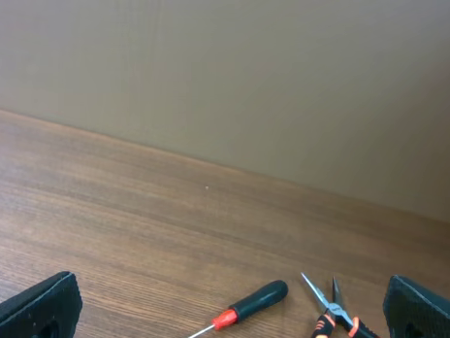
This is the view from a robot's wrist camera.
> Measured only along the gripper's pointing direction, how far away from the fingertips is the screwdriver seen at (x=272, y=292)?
approx. 179 mm
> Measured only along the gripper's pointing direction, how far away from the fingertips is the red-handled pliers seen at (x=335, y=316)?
approx. 169 mm
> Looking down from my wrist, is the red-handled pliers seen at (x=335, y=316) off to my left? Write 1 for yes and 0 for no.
0
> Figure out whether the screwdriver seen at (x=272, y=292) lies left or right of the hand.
right
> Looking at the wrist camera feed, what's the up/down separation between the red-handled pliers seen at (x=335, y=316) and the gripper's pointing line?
205 mm down
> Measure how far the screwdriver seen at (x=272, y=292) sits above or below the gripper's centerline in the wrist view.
181 mm down
